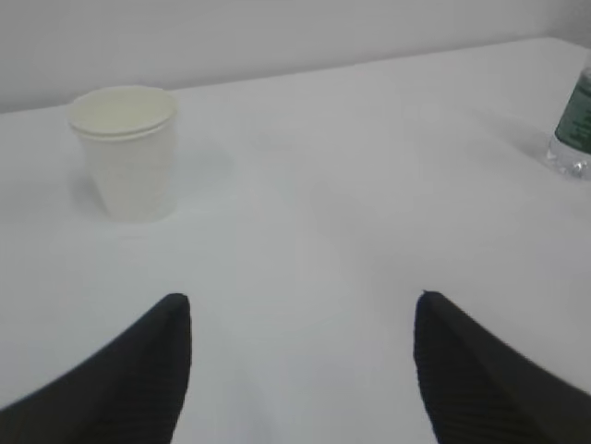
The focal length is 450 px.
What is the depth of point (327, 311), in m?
0.28
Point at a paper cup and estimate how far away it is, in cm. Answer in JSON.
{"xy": [122, 124], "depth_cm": 32.3}
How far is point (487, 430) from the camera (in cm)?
7.9
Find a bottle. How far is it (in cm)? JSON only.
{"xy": [569, 153], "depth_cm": 41.2}
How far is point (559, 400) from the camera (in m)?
0.07
